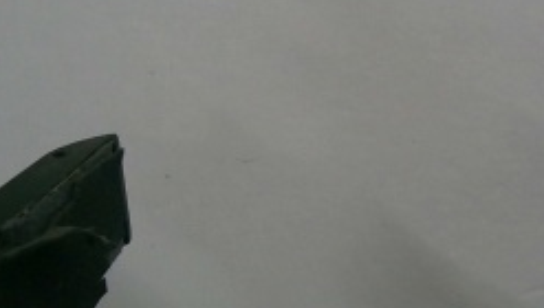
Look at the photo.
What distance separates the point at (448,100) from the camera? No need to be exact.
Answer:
16 centimetres
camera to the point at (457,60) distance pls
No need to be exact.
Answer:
17 centimetres
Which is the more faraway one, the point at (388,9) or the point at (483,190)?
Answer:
the point at (388,9)
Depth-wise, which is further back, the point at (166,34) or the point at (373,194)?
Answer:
the point at (166,34)
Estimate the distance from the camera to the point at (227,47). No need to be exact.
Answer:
19 centimetres
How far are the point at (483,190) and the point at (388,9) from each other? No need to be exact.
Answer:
8 centimetres
